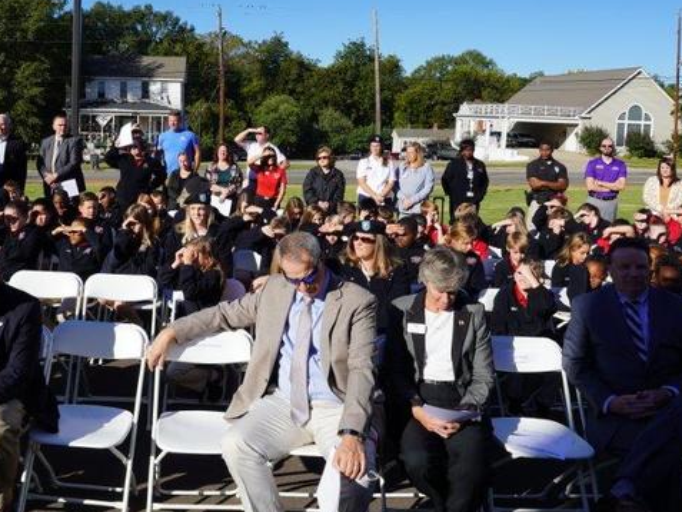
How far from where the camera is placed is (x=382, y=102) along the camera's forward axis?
77.3 m

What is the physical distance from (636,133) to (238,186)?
56732mm

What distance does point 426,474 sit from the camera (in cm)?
399

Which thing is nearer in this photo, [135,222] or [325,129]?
[135,222]

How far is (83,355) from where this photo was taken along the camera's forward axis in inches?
178

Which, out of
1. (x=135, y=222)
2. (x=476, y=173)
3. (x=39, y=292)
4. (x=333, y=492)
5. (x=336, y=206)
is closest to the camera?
(x=333, y=492)

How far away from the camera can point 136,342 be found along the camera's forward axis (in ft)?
14.9

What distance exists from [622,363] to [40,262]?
4564mm

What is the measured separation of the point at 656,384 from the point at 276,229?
3.94 metres

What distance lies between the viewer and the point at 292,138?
2129 inches

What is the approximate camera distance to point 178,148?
10388mm

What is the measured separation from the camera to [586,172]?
37.7 feet

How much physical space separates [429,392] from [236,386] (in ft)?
6.49

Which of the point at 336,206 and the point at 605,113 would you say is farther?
the point at 605,113

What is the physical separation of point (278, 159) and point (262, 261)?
279 cm

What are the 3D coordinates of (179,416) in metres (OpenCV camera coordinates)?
(-0.82, 0.81, 4.20)

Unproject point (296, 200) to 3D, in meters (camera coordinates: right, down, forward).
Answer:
(-0.51, -0.63, 9.32)

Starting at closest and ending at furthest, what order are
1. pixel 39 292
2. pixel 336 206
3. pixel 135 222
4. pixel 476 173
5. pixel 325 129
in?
pixel 39 292
pixel 135 222
pixel 336 206
pixel 476 173
pixel 325 129

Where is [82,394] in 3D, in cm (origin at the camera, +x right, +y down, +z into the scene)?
(-178, 95, 564)

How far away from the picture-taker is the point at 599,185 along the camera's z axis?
36.5 feet

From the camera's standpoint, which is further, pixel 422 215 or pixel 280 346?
pixel 422 215

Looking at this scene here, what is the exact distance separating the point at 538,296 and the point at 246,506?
9.09 ft

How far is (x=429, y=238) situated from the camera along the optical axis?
898 centimetres
